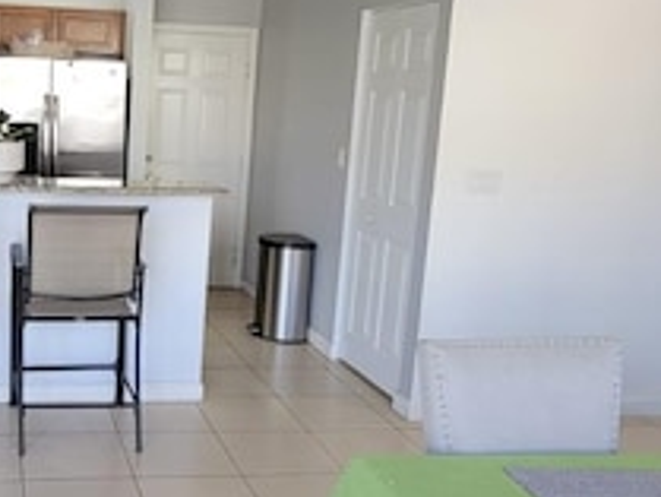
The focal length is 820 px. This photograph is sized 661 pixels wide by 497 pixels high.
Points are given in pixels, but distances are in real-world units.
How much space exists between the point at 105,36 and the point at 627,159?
3.32 metres

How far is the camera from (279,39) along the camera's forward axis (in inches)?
226

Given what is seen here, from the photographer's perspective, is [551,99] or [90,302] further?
[551,99]

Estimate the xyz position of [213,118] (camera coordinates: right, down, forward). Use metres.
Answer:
(-0.90, -0.98, 6.15)

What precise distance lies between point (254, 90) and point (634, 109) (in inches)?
110

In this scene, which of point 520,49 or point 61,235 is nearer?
point 61,235

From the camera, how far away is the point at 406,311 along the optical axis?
4.18 m

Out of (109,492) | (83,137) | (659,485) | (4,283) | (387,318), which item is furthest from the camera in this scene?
(83,137)

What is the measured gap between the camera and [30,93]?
5221 mm

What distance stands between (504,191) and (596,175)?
1.47 ft

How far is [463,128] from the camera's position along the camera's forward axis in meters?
3.93

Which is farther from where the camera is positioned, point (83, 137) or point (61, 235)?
point (83, 137)

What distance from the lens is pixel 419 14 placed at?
161 inches

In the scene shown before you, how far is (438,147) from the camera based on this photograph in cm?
390

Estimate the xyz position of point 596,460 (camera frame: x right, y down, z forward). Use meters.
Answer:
(0.50, 0.42, 1.88)

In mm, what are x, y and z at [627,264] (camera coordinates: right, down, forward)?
(1303, 68, 4404)

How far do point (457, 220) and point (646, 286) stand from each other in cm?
104

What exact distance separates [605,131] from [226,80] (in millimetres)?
2843

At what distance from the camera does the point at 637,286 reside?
4.45 metres

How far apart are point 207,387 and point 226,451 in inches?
30.3

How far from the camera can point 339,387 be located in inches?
176

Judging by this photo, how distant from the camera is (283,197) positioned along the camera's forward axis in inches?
225

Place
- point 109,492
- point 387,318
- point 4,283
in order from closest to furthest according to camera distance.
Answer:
1. point 109,492
2. point 4,283
3. point 387,318
